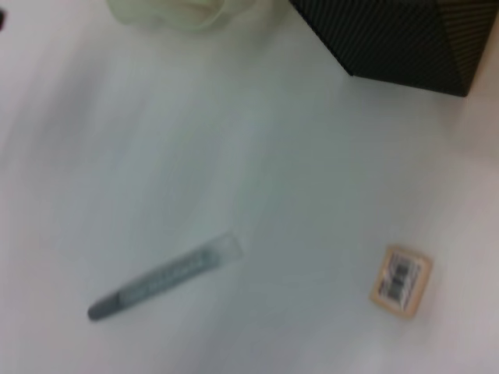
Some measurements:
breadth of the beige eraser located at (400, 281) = 24 mm
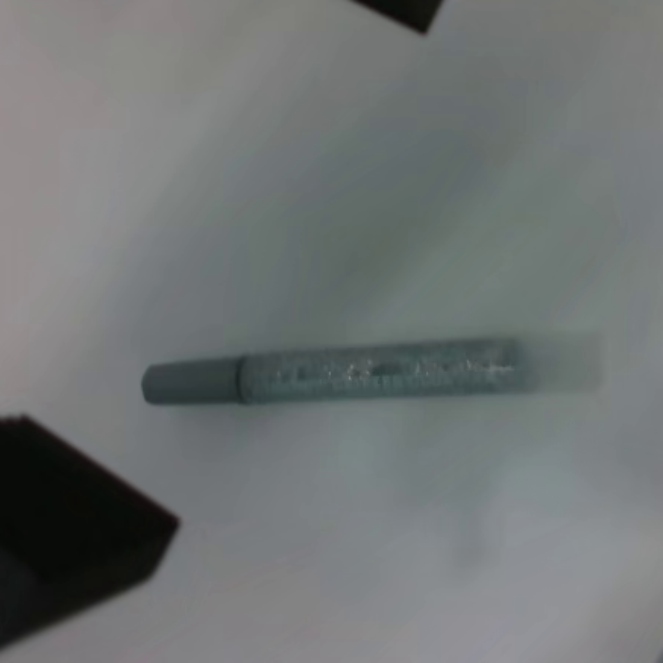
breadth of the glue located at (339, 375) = 14 mm
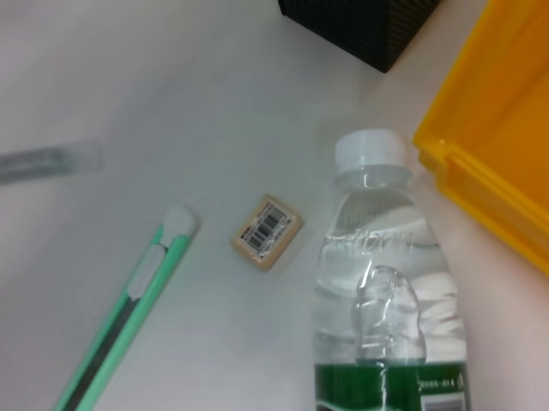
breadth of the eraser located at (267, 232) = 31 mm
